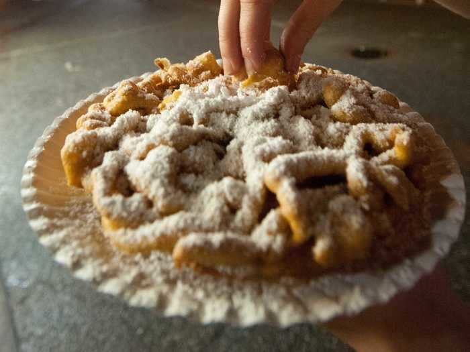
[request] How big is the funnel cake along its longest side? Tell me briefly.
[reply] 197 mm, roughly.
